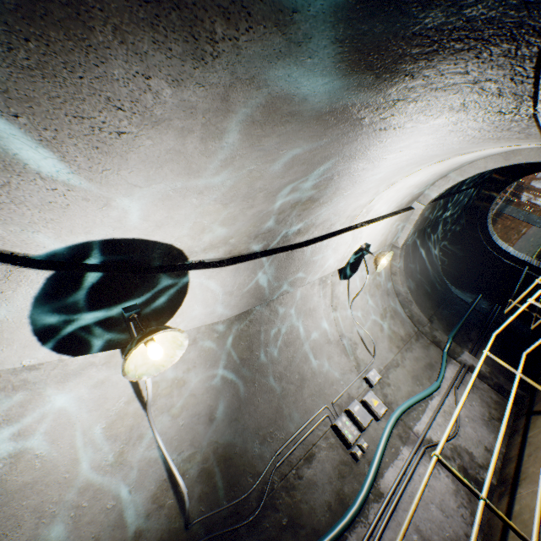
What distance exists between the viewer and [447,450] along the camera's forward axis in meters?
4.58

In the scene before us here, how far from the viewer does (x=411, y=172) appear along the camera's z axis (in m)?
3.42

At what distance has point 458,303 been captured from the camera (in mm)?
8125

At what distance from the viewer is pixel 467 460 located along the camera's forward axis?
14.9ft

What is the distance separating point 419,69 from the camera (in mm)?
803

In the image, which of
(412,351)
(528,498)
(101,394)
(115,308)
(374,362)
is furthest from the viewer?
(412,351)

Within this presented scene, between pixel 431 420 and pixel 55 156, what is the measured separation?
6.18 meters

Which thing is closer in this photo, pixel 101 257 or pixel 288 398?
pixel 101 257

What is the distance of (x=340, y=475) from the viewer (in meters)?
3.90

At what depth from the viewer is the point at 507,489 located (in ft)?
13.1

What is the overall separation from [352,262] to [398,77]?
477 centimetres

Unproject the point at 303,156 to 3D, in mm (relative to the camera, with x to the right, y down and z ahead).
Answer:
(195, -680, 1618)

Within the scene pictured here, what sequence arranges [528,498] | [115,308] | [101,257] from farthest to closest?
[528,498] → [115,308] → [101,257]

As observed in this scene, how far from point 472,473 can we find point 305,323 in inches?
141

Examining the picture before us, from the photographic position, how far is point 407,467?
4141 millimetres

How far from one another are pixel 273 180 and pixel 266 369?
10.1 feet

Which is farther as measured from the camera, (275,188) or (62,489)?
(62,489)

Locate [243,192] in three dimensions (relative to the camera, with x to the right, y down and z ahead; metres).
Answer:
(-0.20, -0.56, 1.92)

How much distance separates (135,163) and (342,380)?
4.85 m

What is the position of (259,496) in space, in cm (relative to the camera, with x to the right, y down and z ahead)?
(-14, 280, 335)

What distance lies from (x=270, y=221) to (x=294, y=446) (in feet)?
10.6

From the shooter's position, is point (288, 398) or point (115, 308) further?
point (288, 398)

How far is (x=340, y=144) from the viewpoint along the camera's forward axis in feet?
4.93
